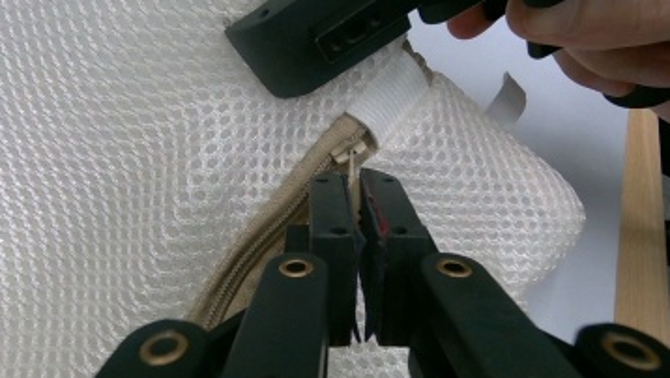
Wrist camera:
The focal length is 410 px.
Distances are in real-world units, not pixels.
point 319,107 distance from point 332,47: 2.5 cm
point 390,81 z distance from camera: 12.9 cm
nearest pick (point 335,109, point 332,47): point 332,47
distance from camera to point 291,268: 7.2 cm
